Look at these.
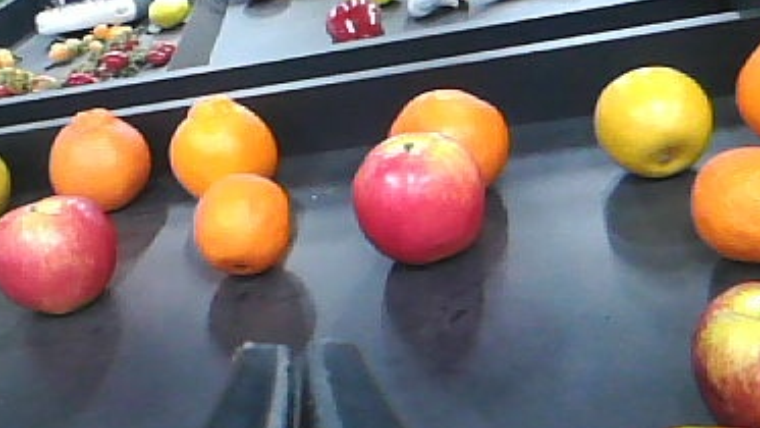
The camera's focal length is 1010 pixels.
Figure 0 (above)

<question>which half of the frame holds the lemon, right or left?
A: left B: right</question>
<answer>B</answer>
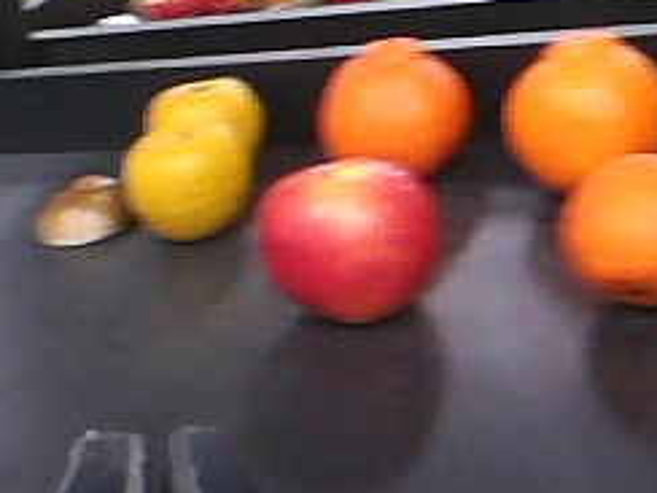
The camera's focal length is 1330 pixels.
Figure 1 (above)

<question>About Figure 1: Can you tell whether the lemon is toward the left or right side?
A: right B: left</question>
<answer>B</answer>
